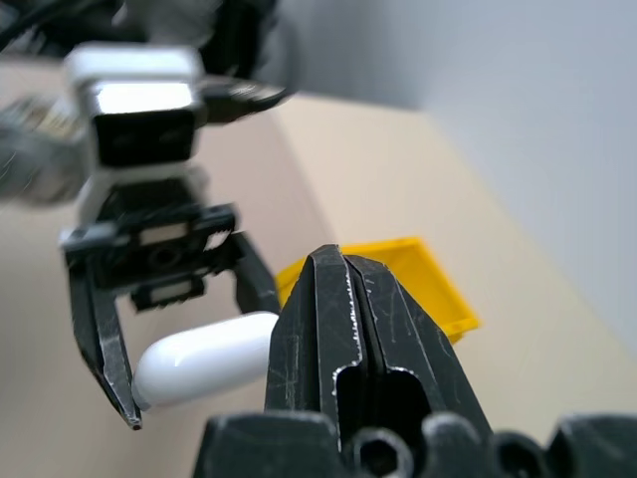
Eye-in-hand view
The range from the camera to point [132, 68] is 0.16 m.
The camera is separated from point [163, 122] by 0.16 m.
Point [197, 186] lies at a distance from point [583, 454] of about 0.18 m.
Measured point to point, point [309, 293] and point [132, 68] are 0.13 m apart.
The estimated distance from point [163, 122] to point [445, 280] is 0.31 m.
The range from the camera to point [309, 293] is 0.07 m.
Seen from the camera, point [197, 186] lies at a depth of 0.19 m.
